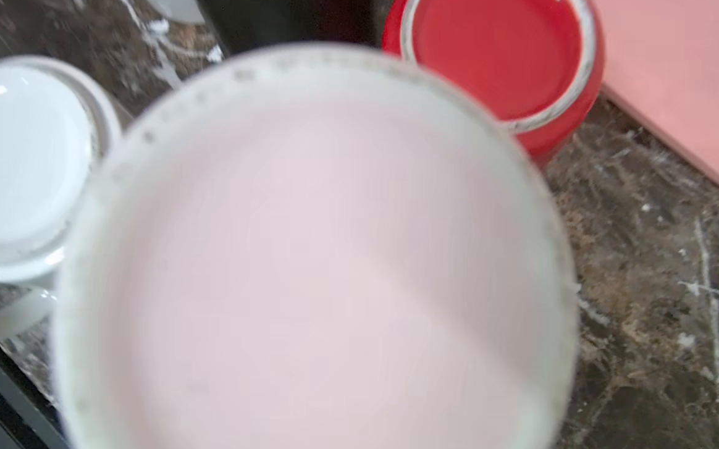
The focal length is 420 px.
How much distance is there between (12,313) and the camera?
0.197 m

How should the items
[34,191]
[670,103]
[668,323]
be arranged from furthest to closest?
[670,103], [668,323], [34,191]

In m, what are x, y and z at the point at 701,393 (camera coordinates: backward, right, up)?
(-0.202, 0.175, -0.081)

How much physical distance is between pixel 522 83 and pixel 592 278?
0.119 m

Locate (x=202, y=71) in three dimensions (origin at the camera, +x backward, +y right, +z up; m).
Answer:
(-0.253, -0.091, 0.082)

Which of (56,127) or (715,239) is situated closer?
(56,127)

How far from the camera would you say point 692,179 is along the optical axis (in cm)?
22.8

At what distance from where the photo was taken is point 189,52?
0.257 metres

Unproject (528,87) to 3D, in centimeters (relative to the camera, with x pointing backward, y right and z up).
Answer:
(-15.1, 6.0, 4.4)

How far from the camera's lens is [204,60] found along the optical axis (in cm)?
25.5

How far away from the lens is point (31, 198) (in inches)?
5.99

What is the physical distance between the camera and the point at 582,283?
0.712ft

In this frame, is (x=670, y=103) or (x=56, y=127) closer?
(x=56, y=127)

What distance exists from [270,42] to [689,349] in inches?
9.63

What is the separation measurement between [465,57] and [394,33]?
0.027m

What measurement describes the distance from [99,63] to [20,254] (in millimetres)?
150

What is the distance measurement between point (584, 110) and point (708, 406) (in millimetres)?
165

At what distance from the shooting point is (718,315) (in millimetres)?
211

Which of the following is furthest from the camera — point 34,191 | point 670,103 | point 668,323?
point 670,103

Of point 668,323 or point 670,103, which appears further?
point 670,103

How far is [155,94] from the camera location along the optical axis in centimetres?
25.1

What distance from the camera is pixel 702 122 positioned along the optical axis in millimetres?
233
